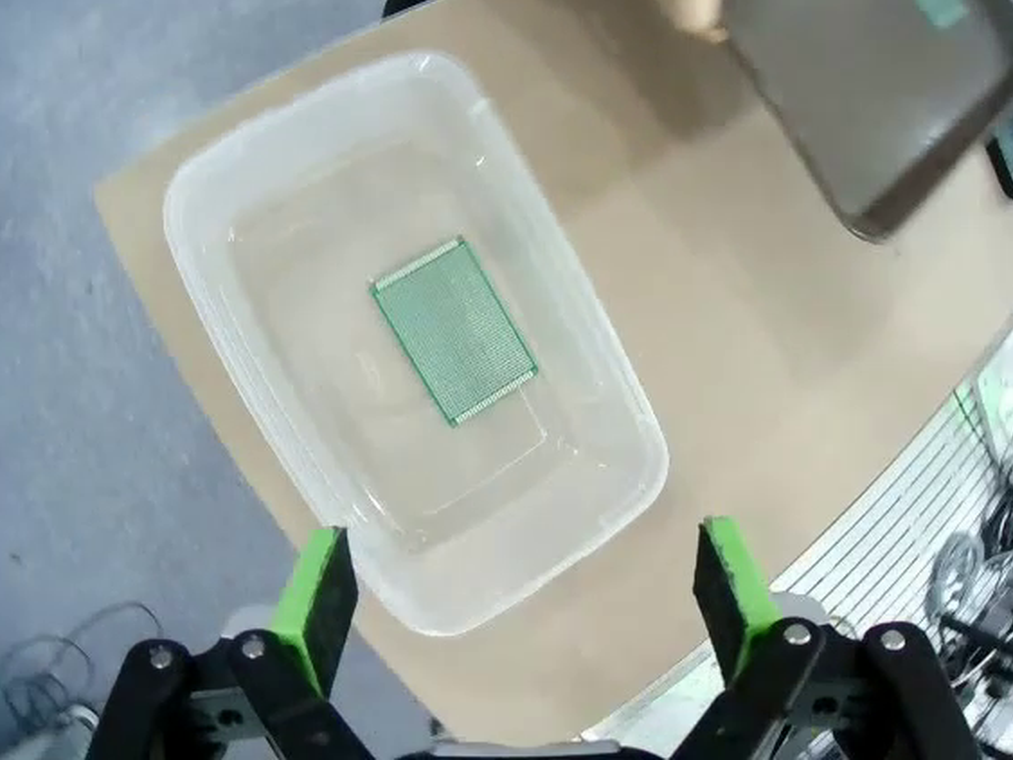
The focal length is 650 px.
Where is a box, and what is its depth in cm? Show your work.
Location: (641, 438)
Edge pixels: (261, 429), (576, 259)
Apparent size = sqrt((576 - 261)**2 + (429 - 259)**2) = 358 px
Real size ~ 21.2 cm
Distance from the camera = focal length * real size / apparent size = 650 * 21.2 / 358 = 38.5 cm
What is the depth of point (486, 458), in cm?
48.2
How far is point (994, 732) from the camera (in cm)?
81.5
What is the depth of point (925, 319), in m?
0.624
